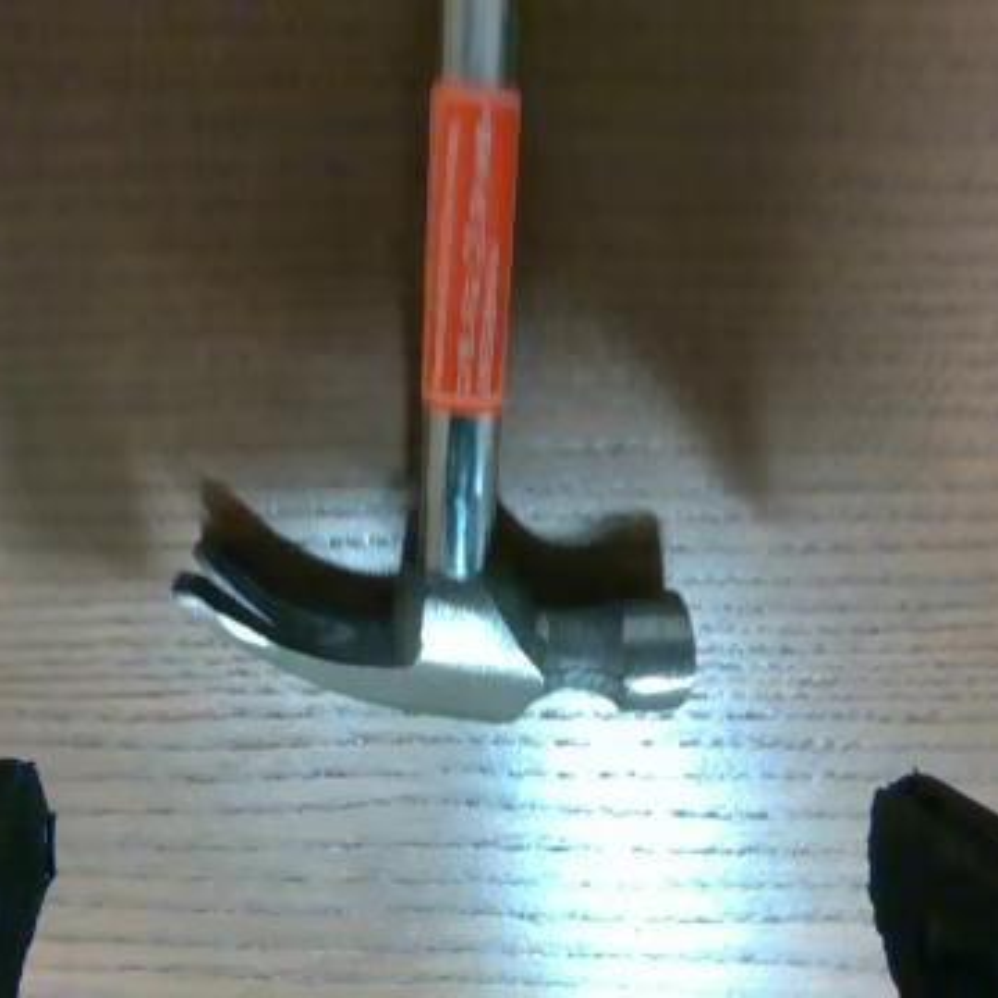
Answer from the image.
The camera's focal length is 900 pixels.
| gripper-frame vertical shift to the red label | up: 60 mm |
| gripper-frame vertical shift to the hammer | up: 7 mm |
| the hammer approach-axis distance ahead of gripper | 23 mm |
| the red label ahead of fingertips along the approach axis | 32 mm |
